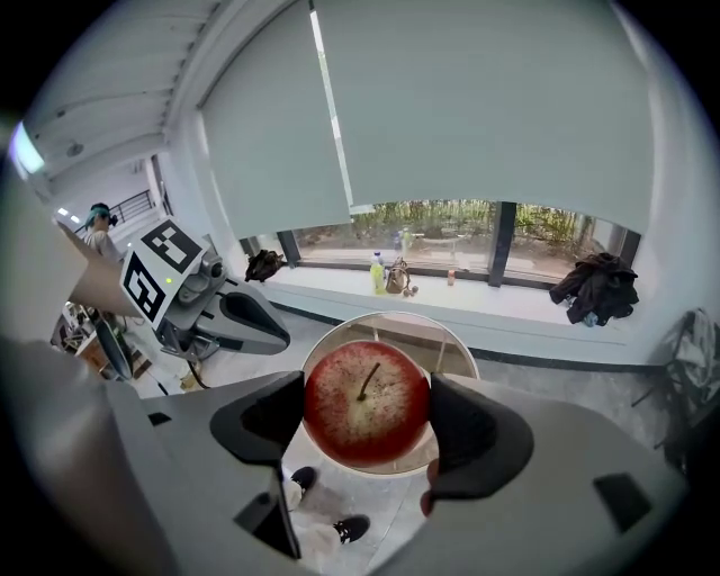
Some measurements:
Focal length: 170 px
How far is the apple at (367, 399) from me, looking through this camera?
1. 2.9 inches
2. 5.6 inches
1
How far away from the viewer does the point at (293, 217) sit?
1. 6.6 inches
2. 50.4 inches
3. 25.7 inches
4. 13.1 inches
2
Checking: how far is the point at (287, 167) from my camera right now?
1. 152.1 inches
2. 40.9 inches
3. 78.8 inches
2
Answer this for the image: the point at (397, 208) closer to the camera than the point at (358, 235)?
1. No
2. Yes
2
